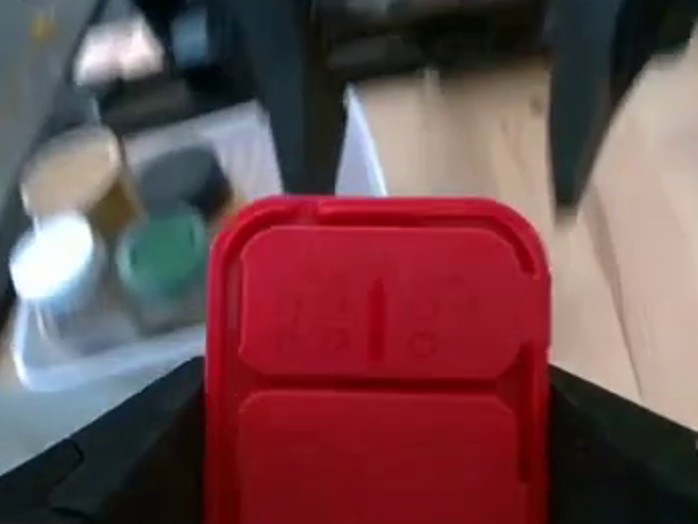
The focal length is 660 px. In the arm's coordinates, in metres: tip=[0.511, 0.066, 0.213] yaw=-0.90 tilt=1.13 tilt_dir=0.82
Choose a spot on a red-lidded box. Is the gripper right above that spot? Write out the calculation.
Red-lidded box: pixel (378, 412)
Going straight down, the gripper lands at: (368, 391)
Error right in the image ~ 0.005 m
Error up in the image ~ -0.015 m
Image right, in the arm's axes = (cos(yaw), sin(yaw)) = (cos(-0.90), sin(-0.90)) = (0.622, -0.783)
Image up, in the arm's axes = (-sin(yaw), cos(yaw)) = (0.783, 0.622)
Move = error right * image right + error up * image up = 0.005 * (0.622, -0.783) + (-0.015) * (0.783, 0.622) = (-0.009, -0.013) m
Target = tip + move = (0.511, 0.066) + (-0.009, -0.013) = (0.502, 0.053) m
Distance to move = sqrt((-0.009)**2 + (-0.013)**2) = 0.016 m
Lined up (within 0.02 m)? 0.016 < 0.02, so yes
